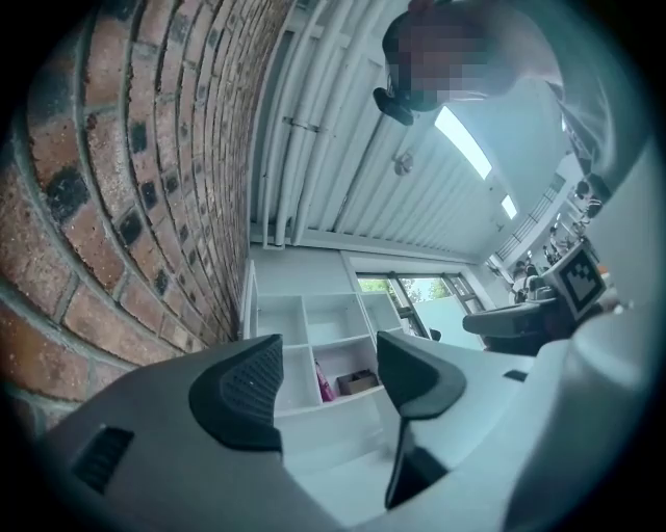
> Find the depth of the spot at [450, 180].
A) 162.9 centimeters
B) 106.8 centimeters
A
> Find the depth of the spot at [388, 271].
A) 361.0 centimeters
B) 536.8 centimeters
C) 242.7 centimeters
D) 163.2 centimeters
C
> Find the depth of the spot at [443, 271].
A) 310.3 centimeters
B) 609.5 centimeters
A
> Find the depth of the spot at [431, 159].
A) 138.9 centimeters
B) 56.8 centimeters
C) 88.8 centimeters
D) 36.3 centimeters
A
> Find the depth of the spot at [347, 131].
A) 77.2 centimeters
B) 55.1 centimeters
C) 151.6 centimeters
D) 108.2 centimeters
D
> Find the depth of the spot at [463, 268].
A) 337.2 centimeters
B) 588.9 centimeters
A
